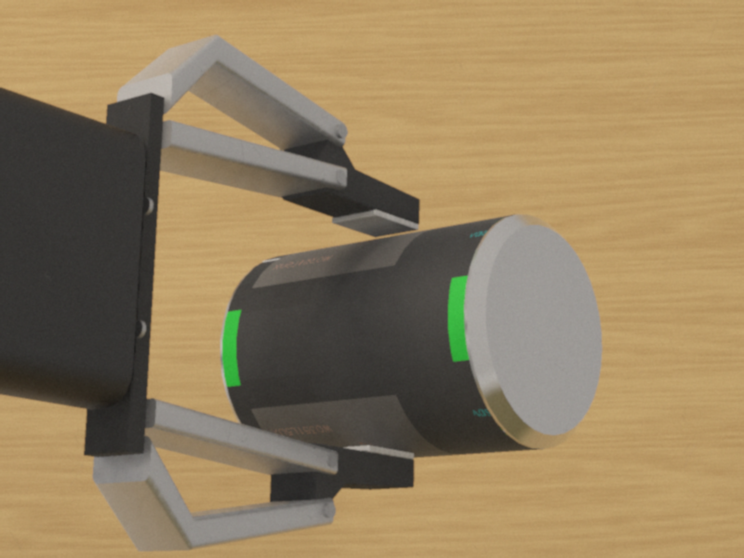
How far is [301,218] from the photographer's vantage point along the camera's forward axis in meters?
1.647

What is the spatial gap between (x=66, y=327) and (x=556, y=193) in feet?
4.204

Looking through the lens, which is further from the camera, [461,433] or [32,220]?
[461,433]

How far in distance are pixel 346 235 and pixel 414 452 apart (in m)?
1.125

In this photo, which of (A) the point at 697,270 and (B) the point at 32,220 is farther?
(A) the point at 697,270

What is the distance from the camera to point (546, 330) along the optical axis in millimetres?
502

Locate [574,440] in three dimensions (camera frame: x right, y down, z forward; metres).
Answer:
(0.196, 0.157, 1.563)

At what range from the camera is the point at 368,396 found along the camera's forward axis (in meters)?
0.504

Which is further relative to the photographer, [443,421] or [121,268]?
[443,421]

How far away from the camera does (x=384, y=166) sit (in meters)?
1.668

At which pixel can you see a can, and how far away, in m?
(418, 341), 0.488 m

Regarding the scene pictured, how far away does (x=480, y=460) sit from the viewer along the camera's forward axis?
155.6cm

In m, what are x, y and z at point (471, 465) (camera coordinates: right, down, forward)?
(0.097, 0.180, 1.554)

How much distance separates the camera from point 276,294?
0.533m

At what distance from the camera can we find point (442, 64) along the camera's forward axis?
171.0 centimetres

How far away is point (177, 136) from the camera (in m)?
0.447

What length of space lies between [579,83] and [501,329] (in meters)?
1.252

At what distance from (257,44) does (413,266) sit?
1.251 m
